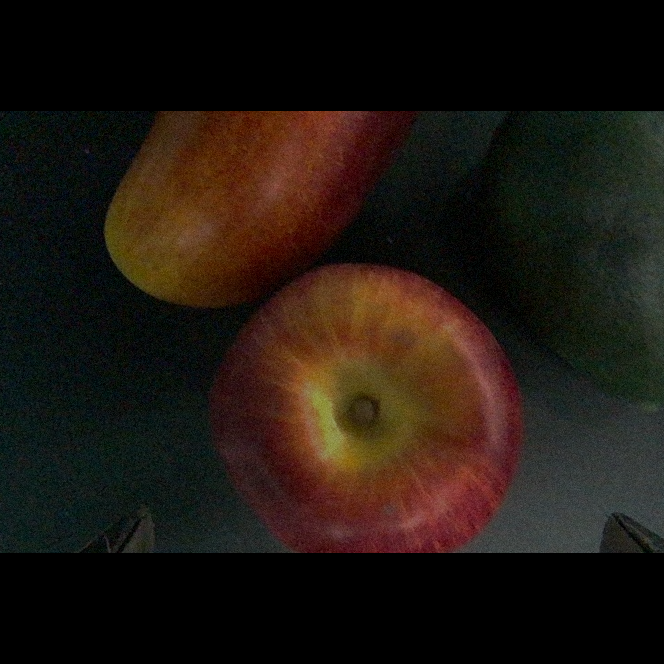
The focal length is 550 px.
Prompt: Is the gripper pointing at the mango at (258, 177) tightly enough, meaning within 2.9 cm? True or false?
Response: False.

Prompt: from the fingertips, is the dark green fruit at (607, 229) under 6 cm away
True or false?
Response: False.

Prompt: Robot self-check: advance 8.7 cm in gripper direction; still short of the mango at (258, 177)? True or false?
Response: False.

